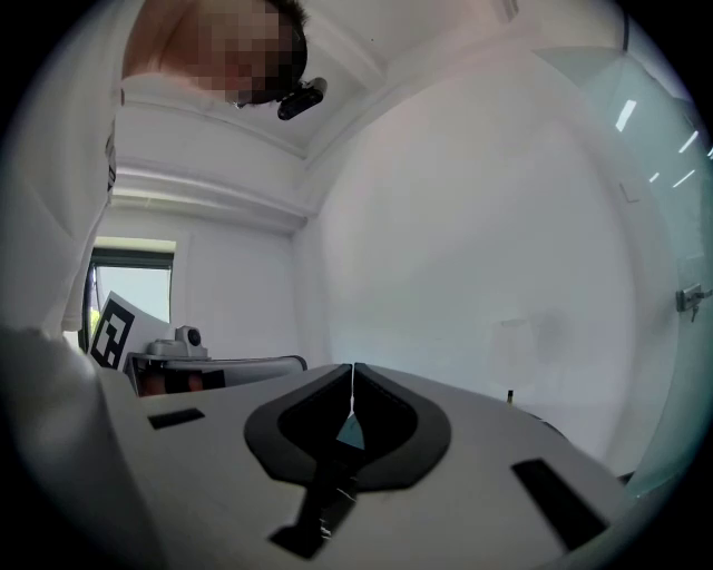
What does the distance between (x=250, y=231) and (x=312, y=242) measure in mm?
625

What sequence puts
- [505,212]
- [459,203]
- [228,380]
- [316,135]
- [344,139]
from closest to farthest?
[228,380] < [505,212] < [459,203] < [344,139] < [316,135]

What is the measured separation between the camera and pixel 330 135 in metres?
1.443

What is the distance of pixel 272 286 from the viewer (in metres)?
1.491

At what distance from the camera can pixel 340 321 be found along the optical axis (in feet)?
3.848

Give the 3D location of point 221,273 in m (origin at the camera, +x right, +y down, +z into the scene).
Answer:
(-1.125, -0.073, 1.171)

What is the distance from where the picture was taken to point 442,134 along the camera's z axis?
2.230ft

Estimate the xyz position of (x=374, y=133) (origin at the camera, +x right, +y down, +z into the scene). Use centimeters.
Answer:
(12.9, -110.5, 100.4)

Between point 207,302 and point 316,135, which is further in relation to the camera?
point 316,135

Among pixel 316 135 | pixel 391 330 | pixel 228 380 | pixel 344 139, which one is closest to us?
pixel 228 380

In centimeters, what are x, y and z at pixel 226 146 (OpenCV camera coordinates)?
(-136.7, -142.3, 120.4)

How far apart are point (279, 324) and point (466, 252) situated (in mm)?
1550

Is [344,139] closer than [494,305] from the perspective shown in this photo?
No

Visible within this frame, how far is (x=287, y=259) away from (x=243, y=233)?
503mm

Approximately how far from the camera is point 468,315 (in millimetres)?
639

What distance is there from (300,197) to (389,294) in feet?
4.983

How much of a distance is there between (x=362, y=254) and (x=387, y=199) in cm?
36.3

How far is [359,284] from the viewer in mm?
1063

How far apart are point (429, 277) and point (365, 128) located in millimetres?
1285

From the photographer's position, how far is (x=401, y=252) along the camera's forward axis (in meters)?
0.867

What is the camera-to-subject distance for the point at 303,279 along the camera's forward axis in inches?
60.17

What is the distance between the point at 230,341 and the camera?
113.5cm

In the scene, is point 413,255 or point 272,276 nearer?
point 413,255
